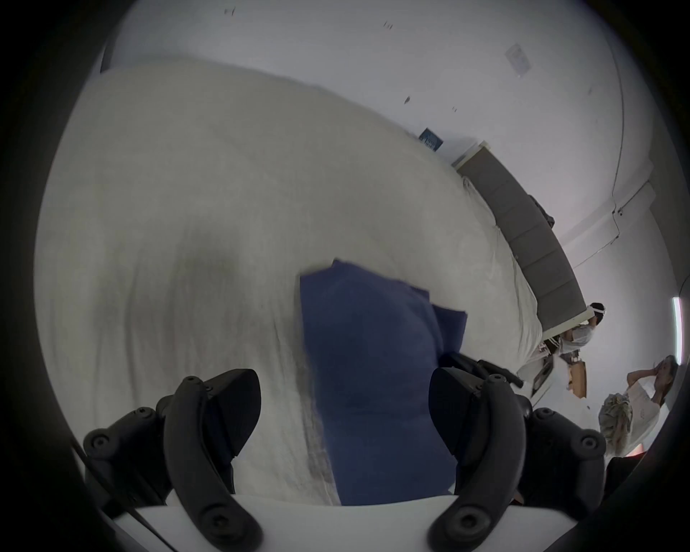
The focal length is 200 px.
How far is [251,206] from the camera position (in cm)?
18.1

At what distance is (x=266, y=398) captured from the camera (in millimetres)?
120

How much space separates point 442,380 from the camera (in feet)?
0.285

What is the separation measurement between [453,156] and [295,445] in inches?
63.57

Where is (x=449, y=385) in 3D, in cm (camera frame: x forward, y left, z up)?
(7.9, -4.9, -5.1)

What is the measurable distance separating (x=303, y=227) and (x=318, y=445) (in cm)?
20.1

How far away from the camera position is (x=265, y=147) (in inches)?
9.11

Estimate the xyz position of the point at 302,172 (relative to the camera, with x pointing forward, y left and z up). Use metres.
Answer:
(0.246, 0.058, 0.140)

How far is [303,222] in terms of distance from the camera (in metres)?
0.209

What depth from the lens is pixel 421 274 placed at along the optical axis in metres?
0.291

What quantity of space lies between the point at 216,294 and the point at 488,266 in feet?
2.249

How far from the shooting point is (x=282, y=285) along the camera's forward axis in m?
0.166

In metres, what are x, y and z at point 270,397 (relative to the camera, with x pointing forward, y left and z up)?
(0.122, 0.053, -0.085)

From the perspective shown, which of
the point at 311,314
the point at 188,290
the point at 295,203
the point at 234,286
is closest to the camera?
the point at 188,290

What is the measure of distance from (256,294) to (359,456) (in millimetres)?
159

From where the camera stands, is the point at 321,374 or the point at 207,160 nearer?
the point at 321,374

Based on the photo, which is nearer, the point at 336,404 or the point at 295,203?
the point at 336,404

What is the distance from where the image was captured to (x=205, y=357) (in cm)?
10.9

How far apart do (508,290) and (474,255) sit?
0.928 ft

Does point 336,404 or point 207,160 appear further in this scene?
point 207,160

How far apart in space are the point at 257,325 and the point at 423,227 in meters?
0.339

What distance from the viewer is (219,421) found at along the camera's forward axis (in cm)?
5.2

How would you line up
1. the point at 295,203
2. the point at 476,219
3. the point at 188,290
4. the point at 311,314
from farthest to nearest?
1. the point at 476,219
2. the point at 295,203
3. the point at 311,314
4. the point at 188,290
